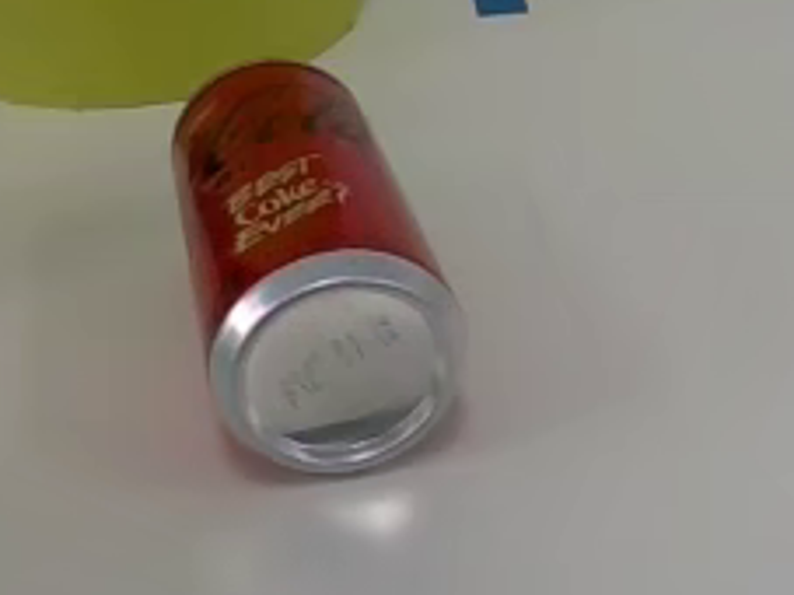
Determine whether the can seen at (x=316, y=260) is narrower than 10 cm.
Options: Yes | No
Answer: Yes
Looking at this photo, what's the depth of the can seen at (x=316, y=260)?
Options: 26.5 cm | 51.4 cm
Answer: 26.5 cm
